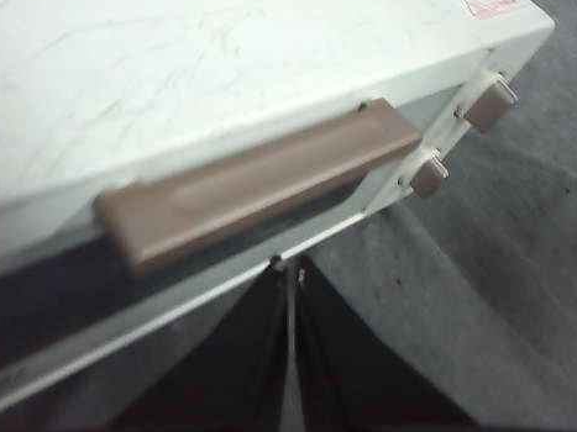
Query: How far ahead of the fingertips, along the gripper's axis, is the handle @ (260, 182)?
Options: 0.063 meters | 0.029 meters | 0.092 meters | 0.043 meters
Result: 0.063 meters
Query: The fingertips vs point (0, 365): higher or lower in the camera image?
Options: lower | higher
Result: higher
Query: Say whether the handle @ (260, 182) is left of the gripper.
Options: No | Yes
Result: Yes
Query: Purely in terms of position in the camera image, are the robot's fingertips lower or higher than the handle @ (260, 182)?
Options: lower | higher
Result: lower
